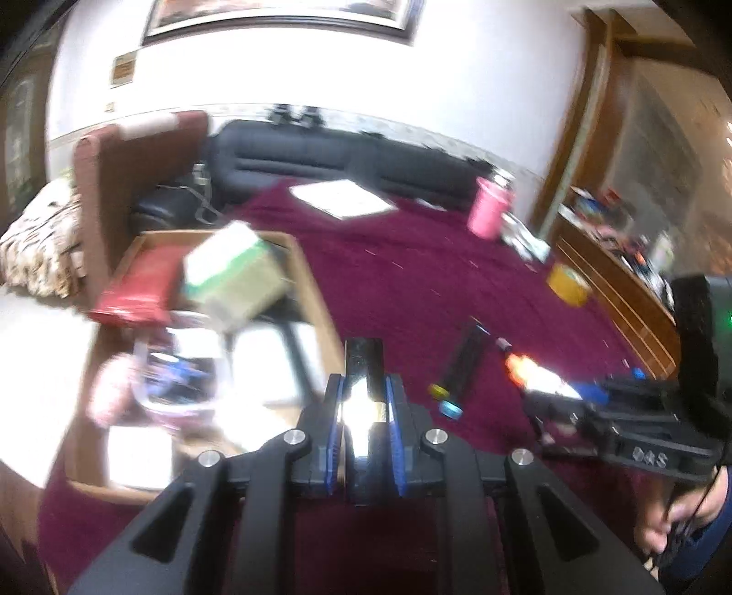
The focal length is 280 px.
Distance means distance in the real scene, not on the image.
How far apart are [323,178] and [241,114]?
2.518 ft

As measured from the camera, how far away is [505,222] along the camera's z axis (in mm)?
679

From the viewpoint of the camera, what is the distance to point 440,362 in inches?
11.68

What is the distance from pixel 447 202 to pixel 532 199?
0.854 meters

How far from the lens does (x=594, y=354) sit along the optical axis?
1.279 feet

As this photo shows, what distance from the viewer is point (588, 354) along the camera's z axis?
1.263 ft

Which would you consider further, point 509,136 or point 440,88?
point 509,136

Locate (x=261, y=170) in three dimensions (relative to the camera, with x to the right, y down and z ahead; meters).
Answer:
(-0.568, -0.753, 1.337)

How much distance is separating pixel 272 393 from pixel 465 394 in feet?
0.590

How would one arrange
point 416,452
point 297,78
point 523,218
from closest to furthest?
point 416,452 < point 297,78 < point 523,218

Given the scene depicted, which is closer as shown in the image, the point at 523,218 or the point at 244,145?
the point at 244,145

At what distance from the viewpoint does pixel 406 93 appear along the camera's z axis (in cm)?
134.3

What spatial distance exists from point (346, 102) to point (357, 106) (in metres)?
0.077

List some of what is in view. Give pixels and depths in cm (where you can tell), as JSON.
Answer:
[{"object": "red flat packet", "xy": [137, 289], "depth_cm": 18.3}, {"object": "maroon-clothed tabletop", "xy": [412, 275], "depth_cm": 43.0}, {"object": "green-and-white carton", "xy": [234, 275], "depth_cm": 19.5}, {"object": "open brown cardboard box", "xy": [316, 293]}, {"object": "clear round container", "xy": [179, 366]}]

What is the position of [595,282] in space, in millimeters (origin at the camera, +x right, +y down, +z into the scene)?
(1104, -123, 1013)

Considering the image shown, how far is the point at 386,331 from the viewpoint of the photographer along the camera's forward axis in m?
0.317

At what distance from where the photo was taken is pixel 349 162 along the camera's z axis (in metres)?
1.391

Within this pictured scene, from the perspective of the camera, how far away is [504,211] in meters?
0.621
